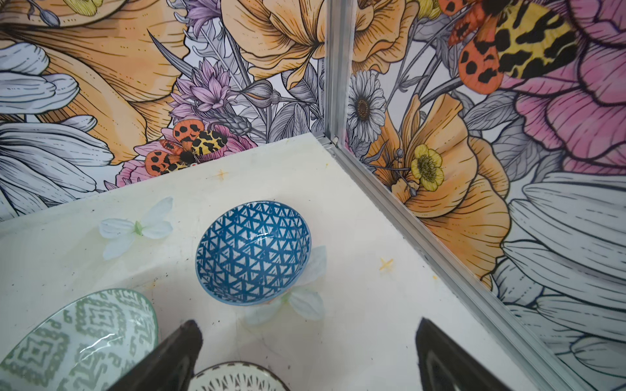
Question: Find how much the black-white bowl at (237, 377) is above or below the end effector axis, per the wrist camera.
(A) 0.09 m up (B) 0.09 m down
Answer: (B)

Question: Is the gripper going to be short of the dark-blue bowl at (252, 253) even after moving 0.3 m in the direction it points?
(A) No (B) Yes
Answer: (A)

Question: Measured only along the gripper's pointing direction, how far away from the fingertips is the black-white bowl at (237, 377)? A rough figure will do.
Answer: 0.03 m

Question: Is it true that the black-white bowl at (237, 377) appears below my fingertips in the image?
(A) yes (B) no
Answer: (A)

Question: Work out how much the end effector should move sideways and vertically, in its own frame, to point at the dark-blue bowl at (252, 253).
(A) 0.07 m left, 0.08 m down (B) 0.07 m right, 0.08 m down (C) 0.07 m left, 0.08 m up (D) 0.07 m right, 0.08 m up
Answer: (A)

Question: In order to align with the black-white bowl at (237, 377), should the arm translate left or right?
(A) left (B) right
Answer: (A)

